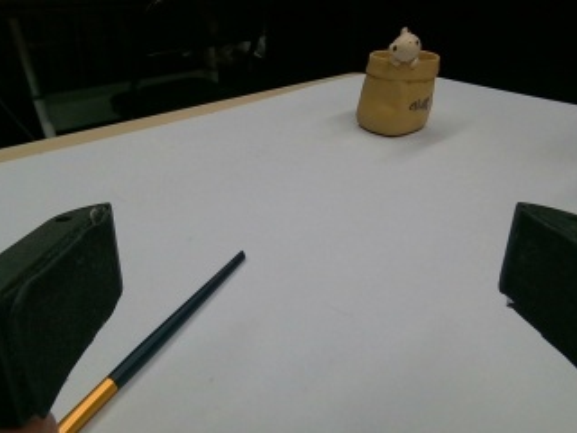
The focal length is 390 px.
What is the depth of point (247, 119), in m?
0.477
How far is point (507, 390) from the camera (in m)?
0.173
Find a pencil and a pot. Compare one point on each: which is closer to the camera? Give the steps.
Pencil: pixel (172, 332), depth ≈ 19.8 cm
Pot: pixel (397, 89), depth ≈ 40.0 cm
Comparison: 19.8 < 40.0
Answer: pencil
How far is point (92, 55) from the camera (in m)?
1.498
